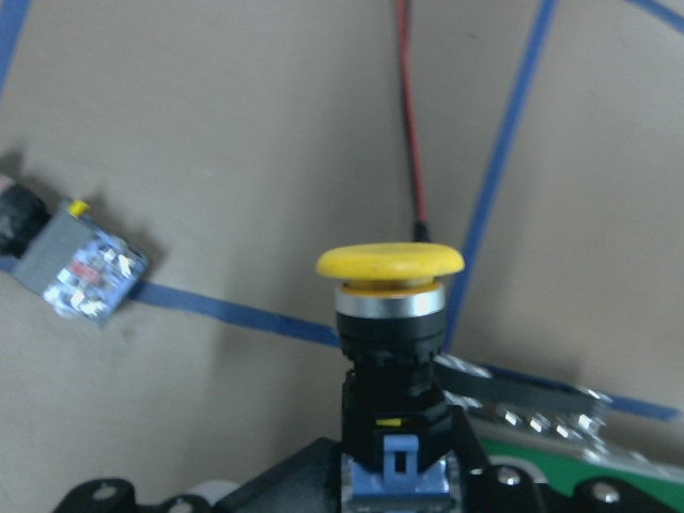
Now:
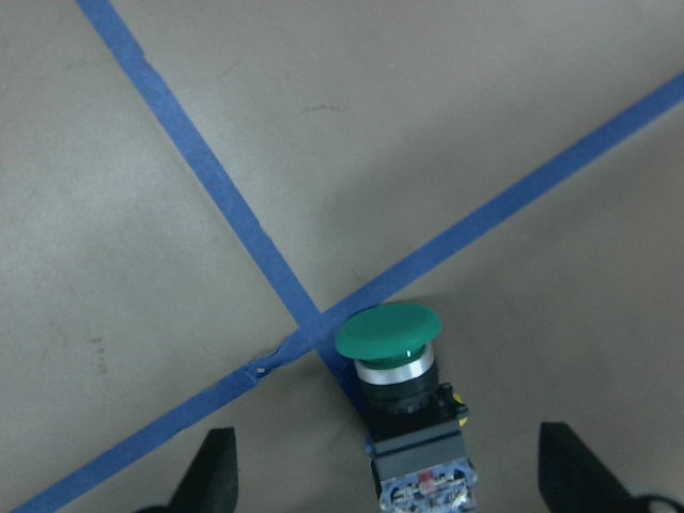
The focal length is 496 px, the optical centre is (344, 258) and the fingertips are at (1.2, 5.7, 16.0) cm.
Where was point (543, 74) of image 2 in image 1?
out of view
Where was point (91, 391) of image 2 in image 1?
out of view
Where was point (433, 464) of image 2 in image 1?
[71, 255]
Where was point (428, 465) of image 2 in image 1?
[67, 257]
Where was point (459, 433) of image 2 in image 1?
[72, 218]
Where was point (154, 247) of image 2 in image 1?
out of view
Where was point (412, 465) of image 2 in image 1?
[56, 267]
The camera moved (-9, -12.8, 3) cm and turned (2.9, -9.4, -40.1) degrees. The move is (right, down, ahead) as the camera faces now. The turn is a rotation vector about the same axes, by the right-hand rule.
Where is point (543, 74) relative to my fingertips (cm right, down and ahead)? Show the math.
Same point in image 1: out of view, so can't triangulate
Depth by eye ≈ 19.1 cm
Right of the camera = (x - centre x) * depth / focal length = (543 - 344) * 19.1 / 496 = 7.7 cm
Down from the camera = (y - centre y) * depth / focal length = (74 - 258) * 19.1 / 496 = -7.1 cm
From the fingertips = (right, down, depth) - fingertips = (7.7, -7.1, 19.1) - (1.2, 5.7, 16.0) = (6.5, -12.8, 3.1) cm
Would the fingertips close on that exact spot? no
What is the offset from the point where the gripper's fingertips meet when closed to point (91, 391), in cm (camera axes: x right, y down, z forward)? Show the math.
Same point in image 1: out of view, so can't triangulate
Depth by eye ≈ 19.5 cm
Right of the camera = (x - centre x) * depth / focal length = (91 - 344) * 19.5 / 496 = -9.9 cm
Down from the camera = (y - centre y) * depth / focal length = (391 - 258) * 19.5 / 496 = 5.2 cm
From the fingertips = (right, down, depth) - fingertips = (-9.9, 5.2, 19.5) - (1.2, 5.7, 16.0) = (-11.1, -0.5, 3.5) cm
Would the fingertips close on that exact spot? no
